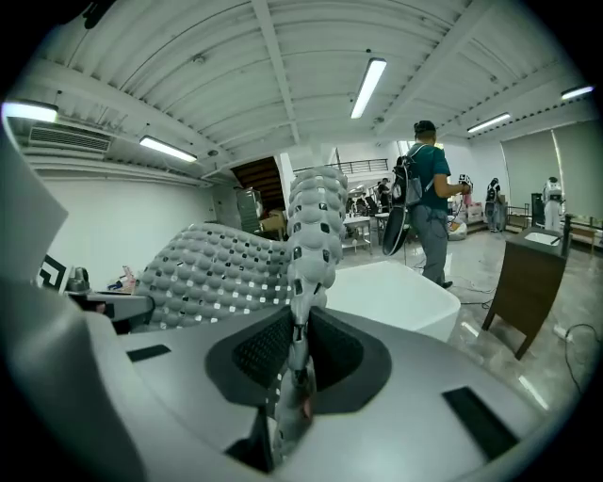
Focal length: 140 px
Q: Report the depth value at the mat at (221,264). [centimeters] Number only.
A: 24
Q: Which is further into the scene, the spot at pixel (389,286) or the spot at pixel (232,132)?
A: spot at pixel (232,132)
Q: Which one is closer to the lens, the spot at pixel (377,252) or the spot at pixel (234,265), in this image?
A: spot at pixel (234,265)
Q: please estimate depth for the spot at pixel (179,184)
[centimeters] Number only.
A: 282
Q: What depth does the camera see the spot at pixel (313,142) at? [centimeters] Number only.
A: 278
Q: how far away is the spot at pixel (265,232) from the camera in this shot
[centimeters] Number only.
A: 289
